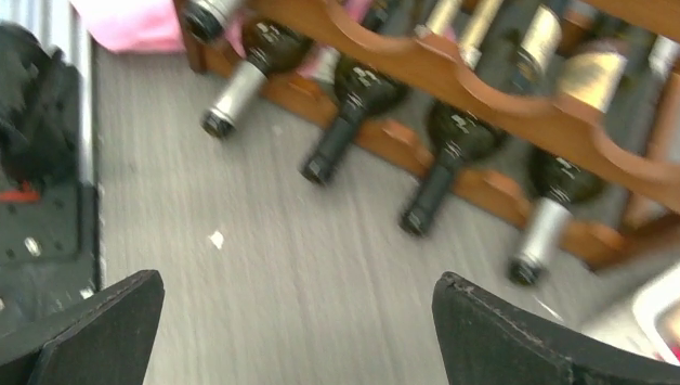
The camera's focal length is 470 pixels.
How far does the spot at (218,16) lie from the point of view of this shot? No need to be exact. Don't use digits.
thirty-one centimetres
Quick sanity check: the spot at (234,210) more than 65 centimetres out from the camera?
no
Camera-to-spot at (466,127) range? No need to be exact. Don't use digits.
forty centimetres
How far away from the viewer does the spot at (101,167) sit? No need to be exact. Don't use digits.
forty-two centimetres
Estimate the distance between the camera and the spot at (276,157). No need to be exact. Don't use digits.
forty-four centimetres
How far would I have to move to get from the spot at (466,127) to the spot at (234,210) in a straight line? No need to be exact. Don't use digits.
twenty-one centimetres
